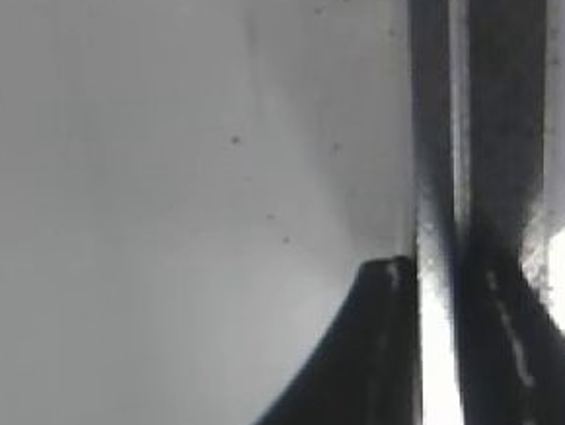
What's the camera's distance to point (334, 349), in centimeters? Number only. 9.8
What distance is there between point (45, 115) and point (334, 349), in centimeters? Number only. 4.7
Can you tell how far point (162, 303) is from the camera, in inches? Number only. 5.2
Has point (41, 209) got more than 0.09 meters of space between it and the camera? Yep
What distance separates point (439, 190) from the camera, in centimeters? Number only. 11.7
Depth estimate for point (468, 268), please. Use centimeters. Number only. 12.1
